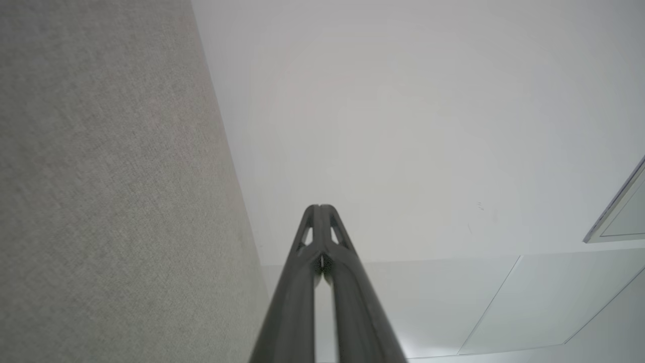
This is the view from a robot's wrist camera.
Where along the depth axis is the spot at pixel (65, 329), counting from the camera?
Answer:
0.123 m.
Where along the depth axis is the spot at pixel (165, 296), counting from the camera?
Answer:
0.196 m.
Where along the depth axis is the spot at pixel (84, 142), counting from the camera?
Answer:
0.137 m.
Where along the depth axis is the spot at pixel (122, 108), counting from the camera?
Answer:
0.164 m.
